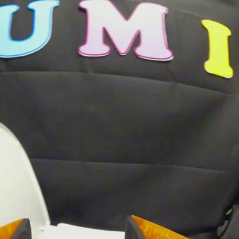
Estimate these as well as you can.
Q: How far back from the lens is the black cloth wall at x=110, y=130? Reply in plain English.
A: The black cloth wall at x=110, y=130 lies at roughly 738 millimetres from the camera.
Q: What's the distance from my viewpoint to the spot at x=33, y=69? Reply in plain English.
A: The distance between the camera and the spot at x=33, y=69 comes out to 663 millimetres.
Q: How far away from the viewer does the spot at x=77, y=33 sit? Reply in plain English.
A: The z-distance from the camera to the spot at x=77, y=33 is 667 millimetres.
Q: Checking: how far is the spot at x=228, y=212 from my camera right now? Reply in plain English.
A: The camera sees the spot at x=228, y=212 at a depth of 898 millimetres.
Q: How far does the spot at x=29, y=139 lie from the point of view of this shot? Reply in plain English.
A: The z-distance from the camera to the spot at x=29, y=139 is 697 millimetres.
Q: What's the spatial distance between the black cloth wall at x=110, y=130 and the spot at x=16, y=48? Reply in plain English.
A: Going straight from the black cloth wall at x=110, y=130 to the spot at x=16, y=48 covers 526 millimetres.
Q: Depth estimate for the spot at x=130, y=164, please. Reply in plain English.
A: The depth at the spot at x=130, y=164 is 770 millimetres.
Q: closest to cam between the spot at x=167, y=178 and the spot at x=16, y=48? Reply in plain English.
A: Comparing how far the spot at x=167, y=178 and the spot at x=16, y=48 are from the camera, the nearer is the spot at x=16, y=48.
